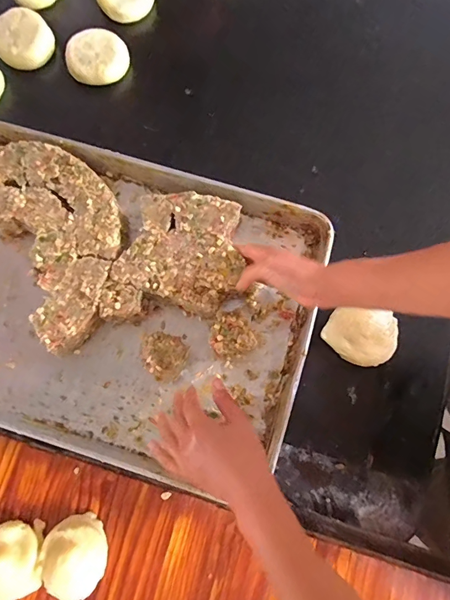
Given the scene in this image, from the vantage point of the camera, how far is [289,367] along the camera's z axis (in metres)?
0.528

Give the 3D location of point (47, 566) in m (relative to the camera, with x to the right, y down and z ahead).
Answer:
(-0.202, 0.304, 0.439)

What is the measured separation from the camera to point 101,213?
0.548 m

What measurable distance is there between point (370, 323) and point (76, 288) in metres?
0.402

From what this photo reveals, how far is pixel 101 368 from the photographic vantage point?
1.792 feet

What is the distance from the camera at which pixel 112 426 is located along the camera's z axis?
0.519 metres

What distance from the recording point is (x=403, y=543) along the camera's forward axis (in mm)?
489

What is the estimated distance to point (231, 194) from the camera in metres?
0.580

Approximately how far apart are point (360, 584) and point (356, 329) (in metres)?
0.303

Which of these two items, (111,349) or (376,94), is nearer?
(111,349)

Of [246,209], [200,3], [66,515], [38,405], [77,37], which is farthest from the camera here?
[200,3]

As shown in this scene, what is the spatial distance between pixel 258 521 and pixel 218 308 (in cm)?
25.1

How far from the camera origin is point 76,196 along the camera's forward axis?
55.5cm

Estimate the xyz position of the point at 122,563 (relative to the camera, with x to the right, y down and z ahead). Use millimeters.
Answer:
(-122, 314, 461)

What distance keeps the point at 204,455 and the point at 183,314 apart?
0.231 metres

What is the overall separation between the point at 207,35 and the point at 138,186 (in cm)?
36.9

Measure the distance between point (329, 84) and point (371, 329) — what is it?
0.477 metres

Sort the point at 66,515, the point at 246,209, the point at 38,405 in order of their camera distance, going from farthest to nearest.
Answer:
the point at 246,209, the point at 38,405, the point at 66,515

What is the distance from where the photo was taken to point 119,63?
2.120ft

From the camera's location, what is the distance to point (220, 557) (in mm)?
463

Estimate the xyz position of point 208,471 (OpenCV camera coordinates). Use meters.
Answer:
(-0.017, 0.172, 0.388)

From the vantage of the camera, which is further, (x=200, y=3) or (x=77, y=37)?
(x=200, y=3)

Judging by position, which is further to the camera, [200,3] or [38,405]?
[200,3]
